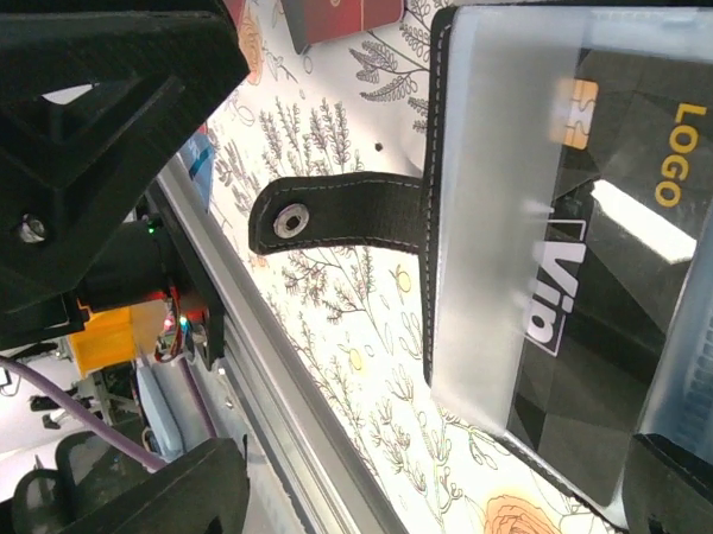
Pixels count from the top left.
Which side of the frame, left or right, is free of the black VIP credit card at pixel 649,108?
left

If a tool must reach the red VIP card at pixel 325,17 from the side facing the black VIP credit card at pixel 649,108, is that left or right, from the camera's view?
right

